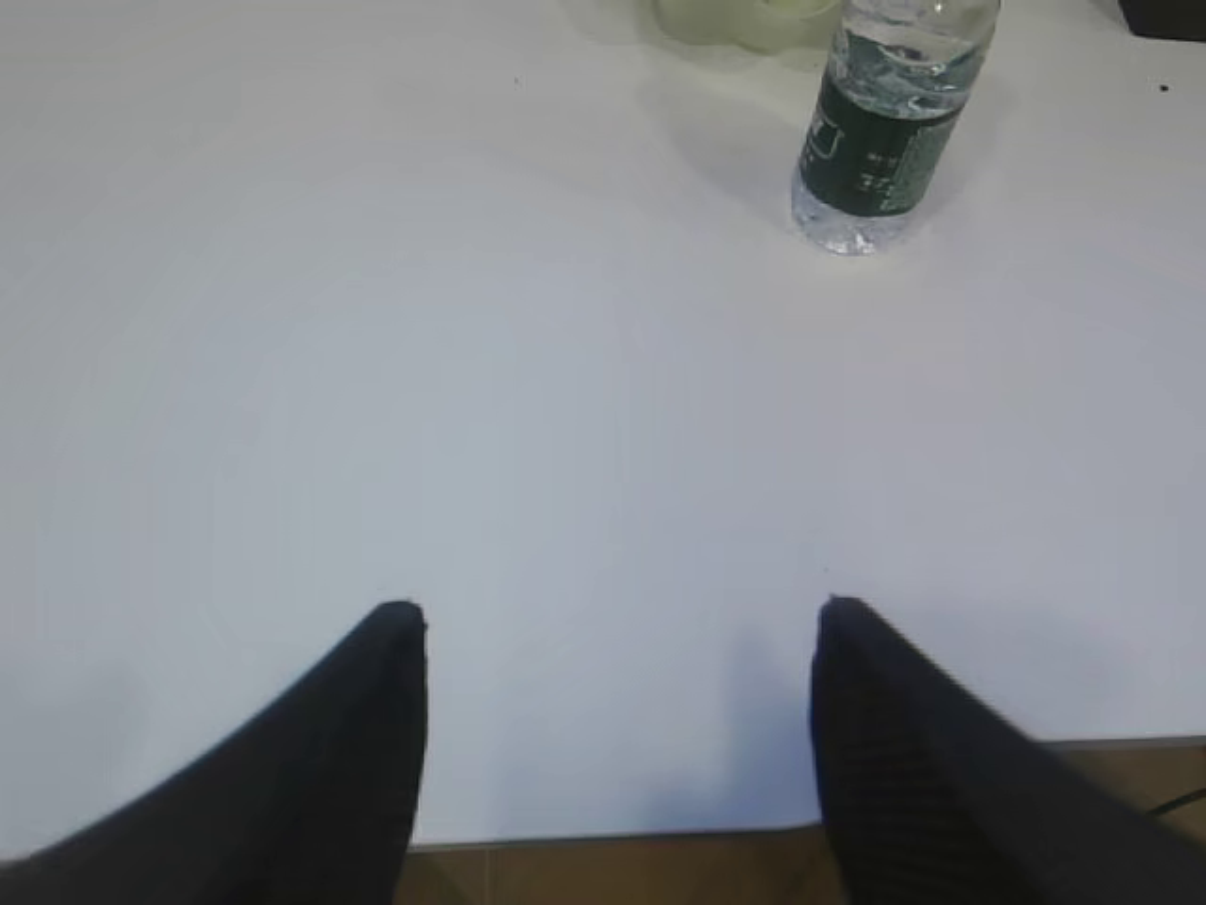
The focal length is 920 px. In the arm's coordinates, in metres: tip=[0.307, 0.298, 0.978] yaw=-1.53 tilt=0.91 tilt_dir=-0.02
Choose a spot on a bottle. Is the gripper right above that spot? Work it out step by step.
Bottle: pixel (907, 57)
Spot straight below the gripper: (562, 855)
Error right in the image ≈ 0.116 m
Error up in the image ≈ 0.259 m
Image right, in the arm's axes = (cos(yaw), sin(yaw)) = (cos(-1.53), sin(-1.53)) = (0.041, -0.999)
Image up, in the arm's axes = (-sin(yaw), cos(yaw)) = (0.999, 0.041)
Move = error right × image right + error up × image up = 0.116 × (0.041, -0.999) + 0.259 × (0.999, 0.041) = (0.263, -0.105) m
Goal = tip + move = (0.307, 0.298) + (0.263, -0.105) = (0.570, 0.193) m
Length of the move = √(0.263² + (-0.105)²) = 0.283 m
Lined up (within 0.02 m)? 0.283 ≥ 0.02, so no
